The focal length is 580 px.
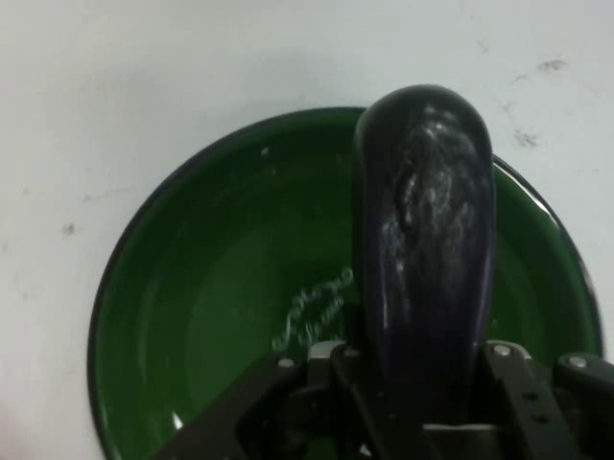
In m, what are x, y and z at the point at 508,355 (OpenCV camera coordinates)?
(0.046, 0.029, 0.135)

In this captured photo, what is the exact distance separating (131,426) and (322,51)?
211 millimetres

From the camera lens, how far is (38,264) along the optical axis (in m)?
0.308

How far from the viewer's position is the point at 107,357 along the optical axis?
26.4 cm

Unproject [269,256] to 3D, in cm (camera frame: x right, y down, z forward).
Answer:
(-1.9, 1.3, 28.7)

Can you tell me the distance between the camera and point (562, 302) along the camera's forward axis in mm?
262

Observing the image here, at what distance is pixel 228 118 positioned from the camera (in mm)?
313

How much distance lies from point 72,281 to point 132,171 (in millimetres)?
66

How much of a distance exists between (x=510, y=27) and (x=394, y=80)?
6.5 cm

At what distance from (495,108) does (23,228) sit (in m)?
0.255

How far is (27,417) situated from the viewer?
0.296m

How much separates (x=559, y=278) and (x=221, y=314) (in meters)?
0.159

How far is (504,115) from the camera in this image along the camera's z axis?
0.297m

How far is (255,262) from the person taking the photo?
28.7 cm

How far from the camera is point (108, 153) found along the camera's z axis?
0.315 m

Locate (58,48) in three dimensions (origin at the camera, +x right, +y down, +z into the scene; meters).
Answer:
(-0.138, -0.100, 0.324)

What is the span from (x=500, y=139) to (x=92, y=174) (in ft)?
0.702

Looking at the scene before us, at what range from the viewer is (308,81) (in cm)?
31.1
